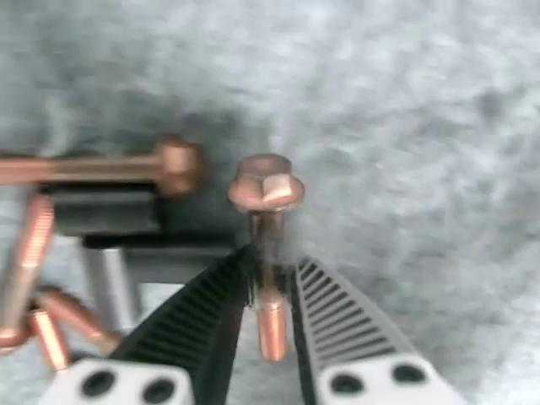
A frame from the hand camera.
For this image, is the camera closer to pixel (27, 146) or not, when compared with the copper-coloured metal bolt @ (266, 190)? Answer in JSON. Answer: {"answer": false}
